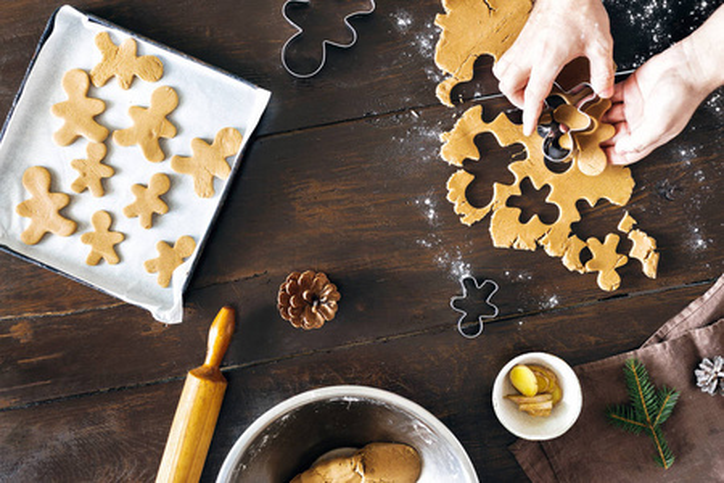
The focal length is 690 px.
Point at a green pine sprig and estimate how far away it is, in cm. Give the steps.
Pixel: (645, 409)
Edge pixels: (629, 359), (665, 469)
Apparent span = √((665 - 629)² + (469 - 359)²) = 116 px
True span ≈ 12.5 cm
Distance = focal length · true span / apparent span = 690 · 12.5 / 116 = 74.4 cm
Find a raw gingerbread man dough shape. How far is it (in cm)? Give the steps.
Pixel: (78, 111)
Edge pixels: (76, 70), (79, 136)
Apparent span = √((79 - 76)² + (136 - 70)²) = 66 px
True span ≈ 7.2 cm
Distance = focal length · true span / apparent span = 690 · 7.2 / 66 = 75.3 cm
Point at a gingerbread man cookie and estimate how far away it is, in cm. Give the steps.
Pixel: (42, 208)
Edge pixels: (34, 166), (49, 232)
Apparent span = √((49 - 34)² + (232 - 166)²) = 68 px
True span ≈ 7.3 cm
Distance = focal length · true span / apparent span = 690 · 7.3 / 68 = 74.1 cm
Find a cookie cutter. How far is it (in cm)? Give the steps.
Pixel: (555, 126)
Edge pixels: (544, 156), (581, 82)
Apparent span = √((581 - 544)² + (156 - 82)²) = 83 px
True span ≈ 9.0 cm
Distance = focal length · true span / apparent span = 690 · 9.0 / 83 = 74.8 cm
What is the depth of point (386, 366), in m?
0.771
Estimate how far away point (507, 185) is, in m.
0.774
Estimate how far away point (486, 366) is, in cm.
77.3
